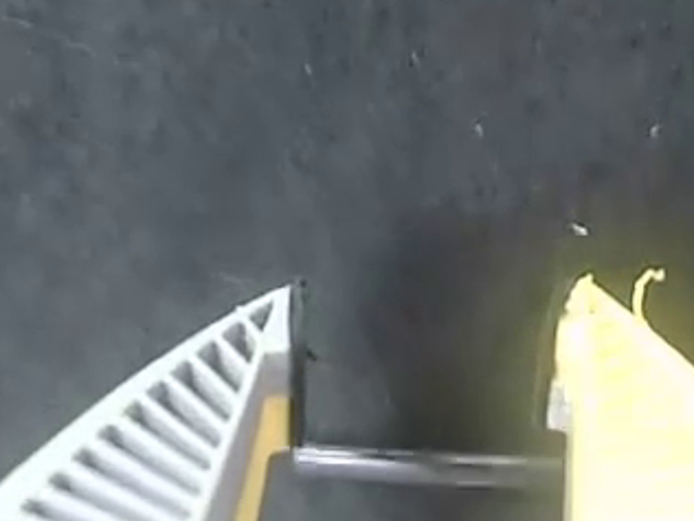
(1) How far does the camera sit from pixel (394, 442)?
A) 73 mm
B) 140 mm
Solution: B
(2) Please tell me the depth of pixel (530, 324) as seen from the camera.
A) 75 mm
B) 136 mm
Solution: B
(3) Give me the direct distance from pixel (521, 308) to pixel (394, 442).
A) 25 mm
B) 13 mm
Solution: A
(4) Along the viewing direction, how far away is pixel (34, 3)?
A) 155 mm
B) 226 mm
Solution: A
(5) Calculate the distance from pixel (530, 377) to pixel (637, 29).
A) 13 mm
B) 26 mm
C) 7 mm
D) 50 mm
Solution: D
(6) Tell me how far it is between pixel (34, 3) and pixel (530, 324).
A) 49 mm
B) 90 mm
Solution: B
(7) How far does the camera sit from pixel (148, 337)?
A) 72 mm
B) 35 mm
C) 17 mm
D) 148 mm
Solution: D
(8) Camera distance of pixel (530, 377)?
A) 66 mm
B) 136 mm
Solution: B
